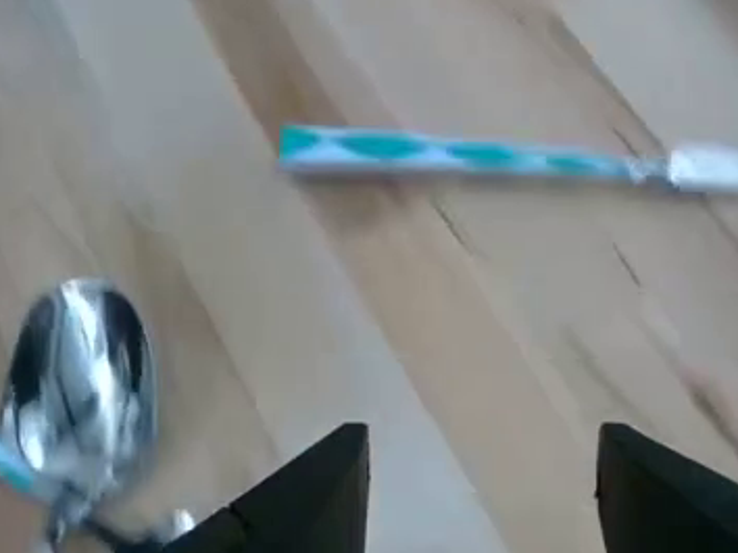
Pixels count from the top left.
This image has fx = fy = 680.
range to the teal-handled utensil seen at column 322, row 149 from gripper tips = 14 cm
